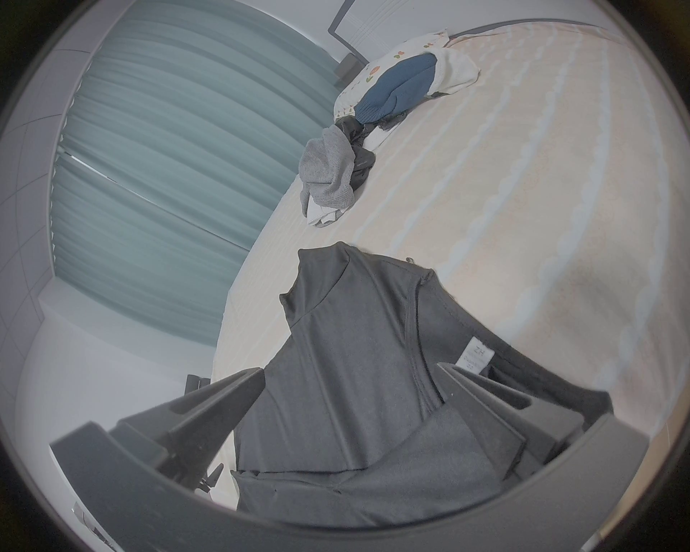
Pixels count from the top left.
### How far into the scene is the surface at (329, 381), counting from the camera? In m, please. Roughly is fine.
0.20 meters

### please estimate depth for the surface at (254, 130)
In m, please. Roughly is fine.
1.07 meters

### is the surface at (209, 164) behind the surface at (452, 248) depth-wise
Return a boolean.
true

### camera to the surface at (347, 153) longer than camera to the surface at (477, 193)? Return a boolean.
true

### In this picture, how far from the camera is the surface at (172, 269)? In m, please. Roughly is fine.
1.42 meters

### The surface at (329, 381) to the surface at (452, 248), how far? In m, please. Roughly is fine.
0.20 meters

